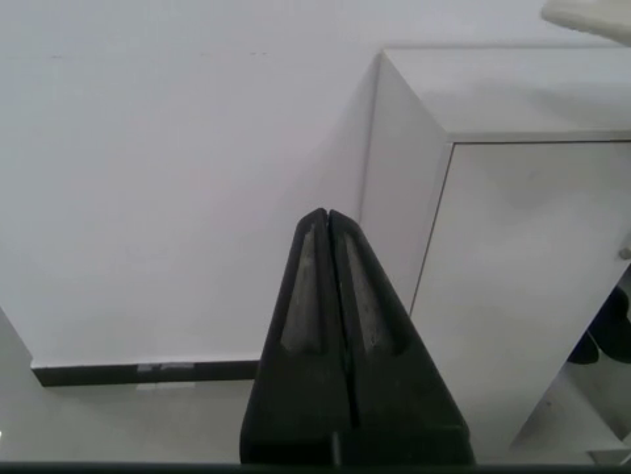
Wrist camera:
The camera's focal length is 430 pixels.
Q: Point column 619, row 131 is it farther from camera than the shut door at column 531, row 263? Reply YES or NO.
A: NO
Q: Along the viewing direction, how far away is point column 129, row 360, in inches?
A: Estimated at 34.1 inches.
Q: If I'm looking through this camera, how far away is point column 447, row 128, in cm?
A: Looks like 35.5 centimeters.
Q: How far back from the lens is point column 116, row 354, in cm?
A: About 85.2 centimeters.
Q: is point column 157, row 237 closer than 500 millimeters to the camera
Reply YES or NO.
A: NO
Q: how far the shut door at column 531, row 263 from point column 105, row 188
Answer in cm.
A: 55.7 centimeters or so.
